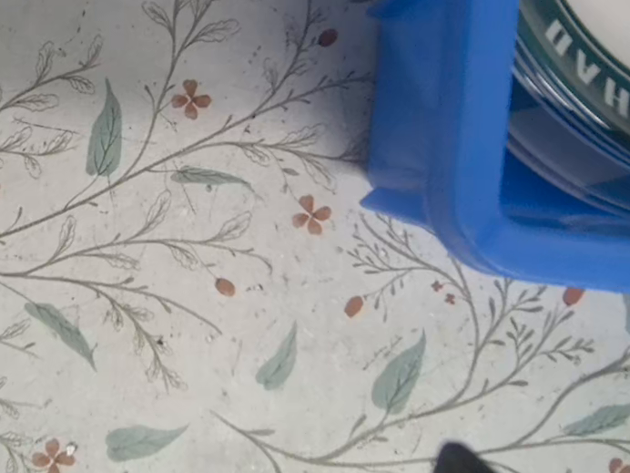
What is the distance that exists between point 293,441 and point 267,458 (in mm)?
12

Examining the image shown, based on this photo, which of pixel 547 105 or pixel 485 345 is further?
pixel 485 345

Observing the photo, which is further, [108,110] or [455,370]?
[455,370]

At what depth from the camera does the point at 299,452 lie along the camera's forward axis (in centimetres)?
25.8

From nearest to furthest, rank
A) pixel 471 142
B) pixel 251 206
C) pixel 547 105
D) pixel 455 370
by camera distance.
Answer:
pixel 471 142 < pixel 547 105 < pixel 251 206 < pixel 455 370

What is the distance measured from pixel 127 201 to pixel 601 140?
15.6 centimetres

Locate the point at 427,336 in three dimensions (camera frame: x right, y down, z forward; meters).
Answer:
(0.038, 0.033, 0.267)

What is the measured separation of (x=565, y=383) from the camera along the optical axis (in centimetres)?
28.3

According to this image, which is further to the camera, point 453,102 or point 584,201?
point 584,201

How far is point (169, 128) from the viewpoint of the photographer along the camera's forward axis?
0.757 ft

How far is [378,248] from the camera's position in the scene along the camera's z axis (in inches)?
10.16

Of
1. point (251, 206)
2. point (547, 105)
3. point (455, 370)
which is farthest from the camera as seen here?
point (455, 370)

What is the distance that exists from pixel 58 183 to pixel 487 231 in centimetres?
14.8

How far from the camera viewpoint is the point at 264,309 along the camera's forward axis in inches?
9.79

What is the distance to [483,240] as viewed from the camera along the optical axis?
15.9cm

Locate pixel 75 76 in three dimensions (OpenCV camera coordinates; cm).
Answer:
(-9.1, -5.7, 21.8)

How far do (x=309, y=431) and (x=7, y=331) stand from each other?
0.397 ft

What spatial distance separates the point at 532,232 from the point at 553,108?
2.98 inches

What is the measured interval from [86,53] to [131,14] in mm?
23

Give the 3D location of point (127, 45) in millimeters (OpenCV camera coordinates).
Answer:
(-71, -69, 223)

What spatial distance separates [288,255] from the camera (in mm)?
249

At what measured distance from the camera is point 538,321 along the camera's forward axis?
0.911 feet

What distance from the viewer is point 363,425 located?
26.4 centimetres
